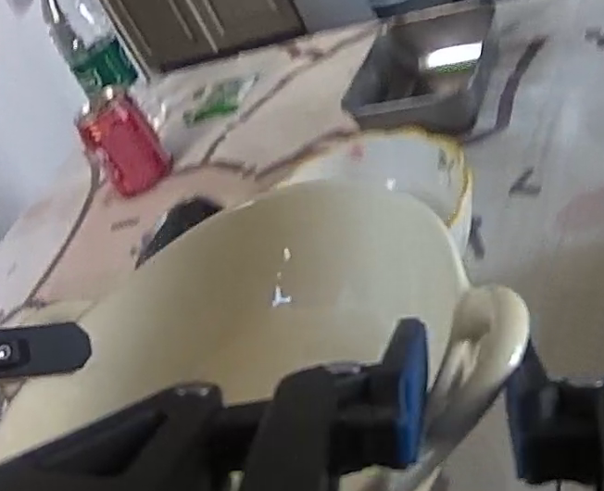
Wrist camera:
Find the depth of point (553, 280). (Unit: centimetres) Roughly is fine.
36 cm
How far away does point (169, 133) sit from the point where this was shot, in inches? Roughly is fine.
29 in
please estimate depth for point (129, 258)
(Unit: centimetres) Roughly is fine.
59 cm
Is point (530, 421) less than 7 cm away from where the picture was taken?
no
